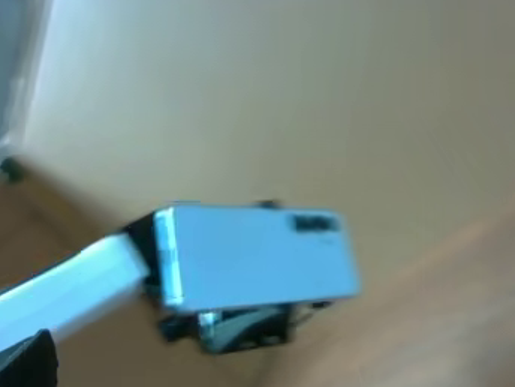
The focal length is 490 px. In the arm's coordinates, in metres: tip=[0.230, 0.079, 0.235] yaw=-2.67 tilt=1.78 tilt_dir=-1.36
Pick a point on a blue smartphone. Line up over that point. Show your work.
Blue smartphone: pixel (252, 260)
Where the gripper would land: below the picture
Offset right in the picture ≈ -0.047 m
Offset up in the picture ≈ 0.232 m
Picture right, in the arm's axes = (cos(yaw), sin(yaw)) = (cos(-2.67), sin(-2.67)) = (-0.891, -0.454)
Picture up, in the arm's axes = (-sin(yaw), cos(yaw)) = (0.454, -0.891)
Move = offset right · picture right + offset up · picture up = -0.047 · (-0.891, -0.454) + 0.232 · (0.454, -0.891) = (0.147, -0.185) m
Goal = tip + move = (0.230, 0.079) + (0.147, -0.185) = (0.377, -0.106) m
Distance to move = √(0.147² + (-0.185)²) = 0.236 m
Lined up before moving (within 0.02 m)? 0.236 ≥ 0.02, so no
